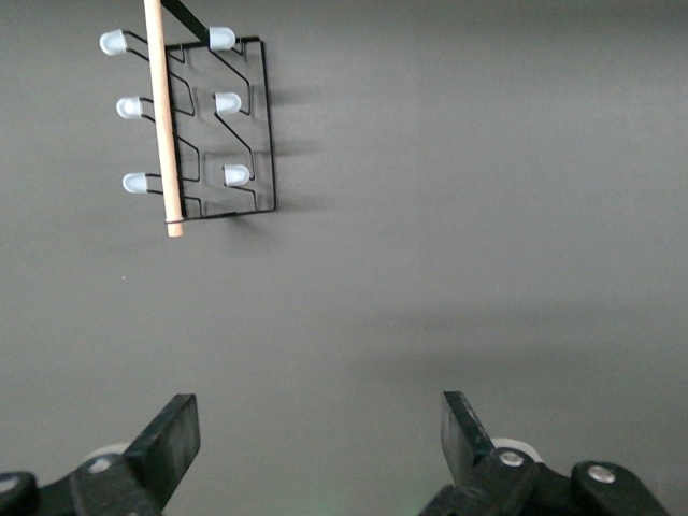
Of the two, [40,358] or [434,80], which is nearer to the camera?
[434,80]

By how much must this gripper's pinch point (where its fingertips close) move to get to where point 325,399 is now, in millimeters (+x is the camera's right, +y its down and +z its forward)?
(-22, 139, 448)

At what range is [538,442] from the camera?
0.61 m

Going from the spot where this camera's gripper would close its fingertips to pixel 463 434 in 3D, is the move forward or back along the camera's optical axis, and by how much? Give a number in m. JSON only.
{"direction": "back", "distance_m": 0.045}

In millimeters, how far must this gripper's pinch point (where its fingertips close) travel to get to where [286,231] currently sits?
437

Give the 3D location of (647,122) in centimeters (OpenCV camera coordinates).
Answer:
(40.0, -18.7, 55.0)

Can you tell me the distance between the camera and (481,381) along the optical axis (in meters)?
0.60

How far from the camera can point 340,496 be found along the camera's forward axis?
633 millimetres

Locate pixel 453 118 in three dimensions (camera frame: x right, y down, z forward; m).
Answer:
(0.142, -0.193, 0.556)

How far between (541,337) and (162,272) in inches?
21.59

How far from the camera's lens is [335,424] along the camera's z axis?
0.62 metres

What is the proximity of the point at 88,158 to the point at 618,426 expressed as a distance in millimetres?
852

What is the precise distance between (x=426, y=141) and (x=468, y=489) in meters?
0.52

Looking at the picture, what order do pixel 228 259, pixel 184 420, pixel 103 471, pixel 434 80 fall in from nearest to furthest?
1. pixel 103 471
2. pixel 184 420
3. pixel 434 80
4. pixel 228 259

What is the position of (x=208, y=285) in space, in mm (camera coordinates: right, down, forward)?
(-199, 33, 594)

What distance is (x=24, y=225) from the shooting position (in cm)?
58.9

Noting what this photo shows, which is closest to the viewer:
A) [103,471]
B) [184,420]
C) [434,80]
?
[103,471]

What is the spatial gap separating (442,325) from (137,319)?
0.44m

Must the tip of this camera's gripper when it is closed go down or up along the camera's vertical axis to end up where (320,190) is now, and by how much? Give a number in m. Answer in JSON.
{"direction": "up", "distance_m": 0.161}

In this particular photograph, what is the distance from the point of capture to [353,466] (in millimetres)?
625

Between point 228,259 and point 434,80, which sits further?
point 228,259

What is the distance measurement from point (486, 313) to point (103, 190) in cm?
56.6

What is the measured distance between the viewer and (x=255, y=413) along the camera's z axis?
619 millimetres

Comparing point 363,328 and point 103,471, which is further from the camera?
point 363,328

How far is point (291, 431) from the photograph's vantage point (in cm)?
62.1

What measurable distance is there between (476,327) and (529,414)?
0.16 metres

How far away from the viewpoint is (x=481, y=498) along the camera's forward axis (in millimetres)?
85
